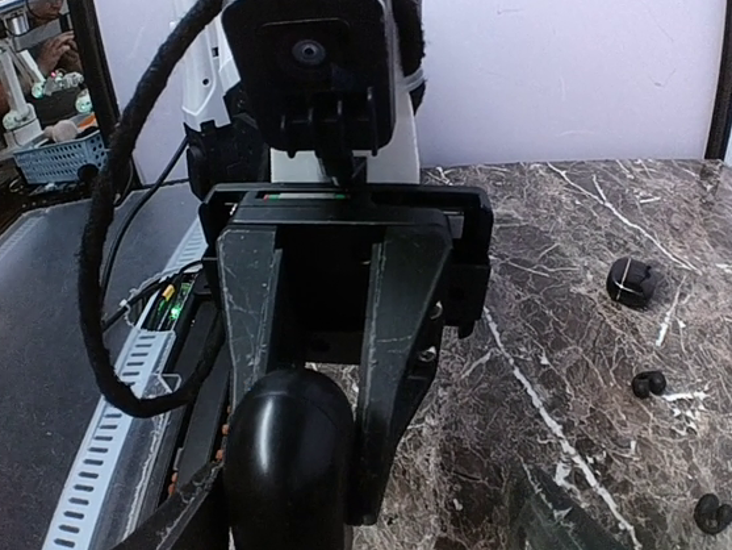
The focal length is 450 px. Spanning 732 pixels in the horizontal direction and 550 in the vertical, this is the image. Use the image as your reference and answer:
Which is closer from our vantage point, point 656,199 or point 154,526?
point 154,526

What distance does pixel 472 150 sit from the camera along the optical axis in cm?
64.7

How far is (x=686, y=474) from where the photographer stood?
0.712 ft

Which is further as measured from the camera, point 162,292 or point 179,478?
point 162,292

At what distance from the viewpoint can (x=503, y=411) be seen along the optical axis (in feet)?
0.929

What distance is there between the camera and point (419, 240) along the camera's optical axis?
12.6cm

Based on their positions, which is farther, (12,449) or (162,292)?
(162,292)

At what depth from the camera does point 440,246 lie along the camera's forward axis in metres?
0.124

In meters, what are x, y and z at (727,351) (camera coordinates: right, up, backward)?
(0.298, -0.066, -0.286)

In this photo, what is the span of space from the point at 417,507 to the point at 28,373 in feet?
1.186

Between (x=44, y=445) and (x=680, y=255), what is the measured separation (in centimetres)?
61.0

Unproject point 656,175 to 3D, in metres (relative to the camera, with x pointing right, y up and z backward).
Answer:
(0.419, 0.140, -0.546)

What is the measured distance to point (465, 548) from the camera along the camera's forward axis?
21.1 cm

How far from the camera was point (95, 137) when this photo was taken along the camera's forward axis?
655 mm

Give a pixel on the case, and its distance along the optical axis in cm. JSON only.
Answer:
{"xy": [288, 471], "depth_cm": 7.6}

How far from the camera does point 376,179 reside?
156 mm

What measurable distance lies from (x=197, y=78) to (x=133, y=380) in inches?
10.09

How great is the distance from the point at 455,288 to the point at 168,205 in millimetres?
542
